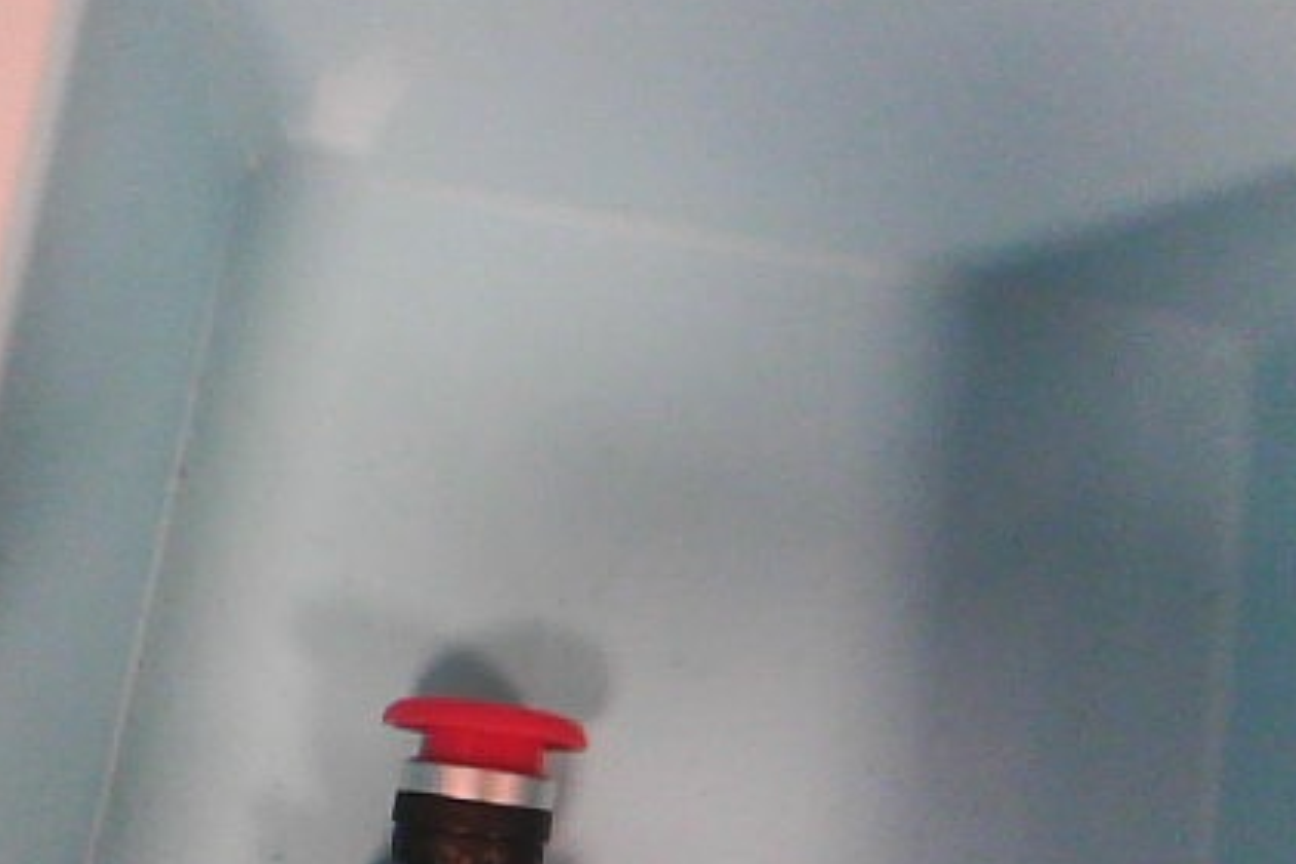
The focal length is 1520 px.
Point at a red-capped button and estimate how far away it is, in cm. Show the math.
Pixel: (467, 732)
Opposite edges: (386, 720), (582, 749)
Size in the image = sqrt((582 - 386)**2 + (749 - 720)**2) = 198 px
Physical size ~ 3.6 cm
Depth = focal length * physical size / size in the image = 1520 * 3.6 / 198 = 27.6 cm
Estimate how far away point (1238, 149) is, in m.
0.266
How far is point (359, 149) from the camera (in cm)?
31.8
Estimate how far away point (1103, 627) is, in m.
0.314
